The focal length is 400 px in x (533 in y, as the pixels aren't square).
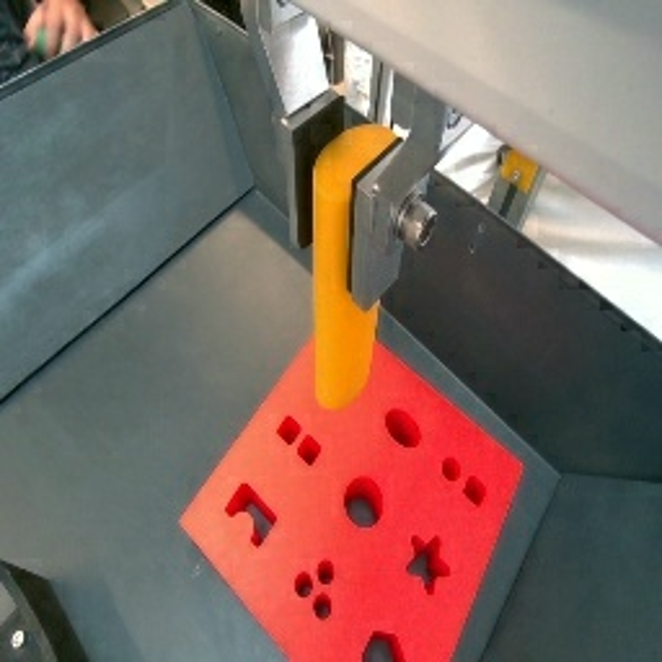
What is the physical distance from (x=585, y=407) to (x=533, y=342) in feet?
0.22

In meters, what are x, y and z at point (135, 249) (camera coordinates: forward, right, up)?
(0.522, -0.244, 0.079)

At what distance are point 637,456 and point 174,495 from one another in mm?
449

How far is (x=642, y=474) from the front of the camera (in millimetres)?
373

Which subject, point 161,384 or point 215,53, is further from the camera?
point 215,53

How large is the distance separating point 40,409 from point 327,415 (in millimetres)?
327

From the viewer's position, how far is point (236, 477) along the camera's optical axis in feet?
1.23

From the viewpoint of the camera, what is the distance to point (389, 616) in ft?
1.08

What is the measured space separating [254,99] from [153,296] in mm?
231

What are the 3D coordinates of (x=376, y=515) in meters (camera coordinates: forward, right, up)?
(0.394, 0.052, -0.136)

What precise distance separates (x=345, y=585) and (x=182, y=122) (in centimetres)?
47.9

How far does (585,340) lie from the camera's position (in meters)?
0.36

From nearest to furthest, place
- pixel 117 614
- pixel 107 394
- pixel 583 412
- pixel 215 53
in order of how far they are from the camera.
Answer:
pixel 117 614, pixel 583 412, pixel 107 394, pixel 215 53

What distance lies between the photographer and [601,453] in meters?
0.40

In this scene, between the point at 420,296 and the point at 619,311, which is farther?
the point at 420,296

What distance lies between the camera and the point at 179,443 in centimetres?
43.8

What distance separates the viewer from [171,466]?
0.43m

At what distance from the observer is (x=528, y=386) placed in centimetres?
42.2

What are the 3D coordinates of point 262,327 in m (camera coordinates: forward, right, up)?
(0.505, -0.076, 0.004)

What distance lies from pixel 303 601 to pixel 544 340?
0.947 ft

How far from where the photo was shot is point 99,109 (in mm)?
493

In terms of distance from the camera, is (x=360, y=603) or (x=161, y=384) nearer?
(x=360, y=603)

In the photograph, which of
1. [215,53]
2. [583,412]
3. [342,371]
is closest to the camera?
[342,371]
